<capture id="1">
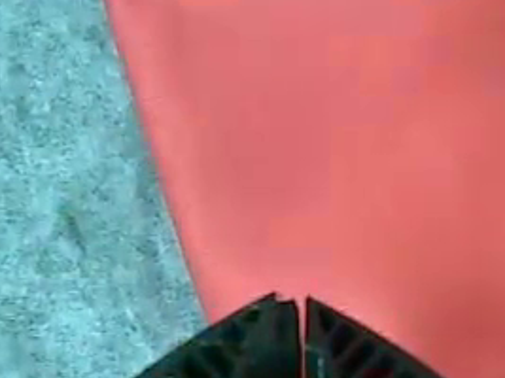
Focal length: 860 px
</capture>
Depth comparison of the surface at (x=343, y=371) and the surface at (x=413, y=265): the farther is the surface at (x=413, y=265).
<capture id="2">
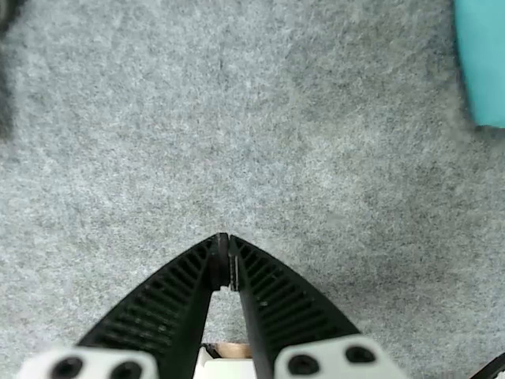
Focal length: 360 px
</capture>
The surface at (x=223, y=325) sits 9in from the camera.
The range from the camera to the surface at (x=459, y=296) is 9in.
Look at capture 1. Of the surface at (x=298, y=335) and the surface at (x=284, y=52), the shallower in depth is the surface at (x=298, y=335).
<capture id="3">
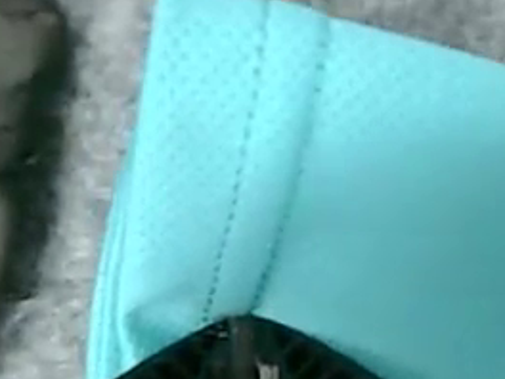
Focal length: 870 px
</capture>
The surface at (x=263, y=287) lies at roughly 5in from the camera.
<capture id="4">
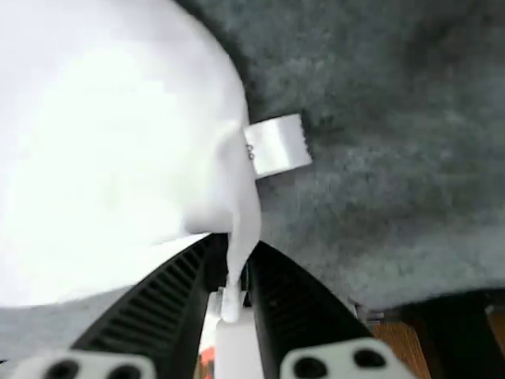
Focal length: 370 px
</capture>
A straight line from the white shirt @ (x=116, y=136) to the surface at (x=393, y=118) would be 4in long.
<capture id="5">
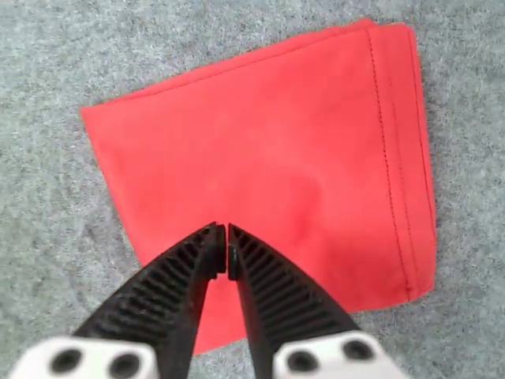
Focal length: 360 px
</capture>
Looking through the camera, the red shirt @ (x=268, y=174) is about 7in away.
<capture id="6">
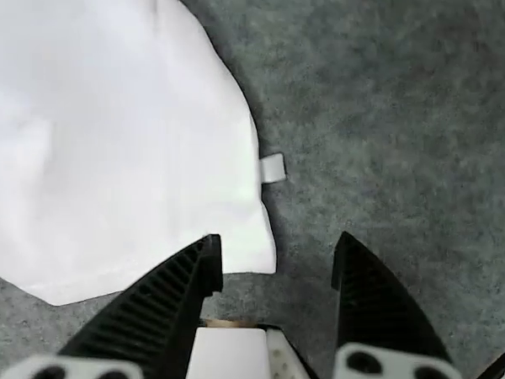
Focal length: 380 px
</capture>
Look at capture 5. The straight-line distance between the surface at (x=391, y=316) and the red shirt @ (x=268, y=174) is 5in.
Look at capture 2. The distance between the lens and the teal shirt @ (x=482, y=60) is 6in.
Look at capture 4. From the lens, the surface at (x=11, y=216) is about 6in away.
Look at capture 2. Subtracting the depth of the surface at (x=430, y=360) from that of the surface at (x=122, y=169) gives -2in.
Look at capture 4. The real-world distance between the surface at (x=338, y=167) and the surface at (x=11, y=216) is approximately 5in.
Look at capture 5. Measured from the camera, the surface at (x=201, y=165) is 7in away.
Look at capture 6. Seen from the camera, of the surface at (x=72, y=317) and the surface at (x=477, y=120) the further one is the surface at (x=72, y=317).
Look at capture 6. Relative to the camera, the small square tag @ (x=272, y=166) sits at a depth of 8in.
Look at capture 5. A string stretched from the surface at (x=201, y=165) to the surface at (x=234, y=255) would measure 3in.
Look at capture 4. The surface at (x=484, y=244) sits 8in from the camera.
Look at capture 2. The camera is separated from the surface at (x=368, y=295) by 9in.
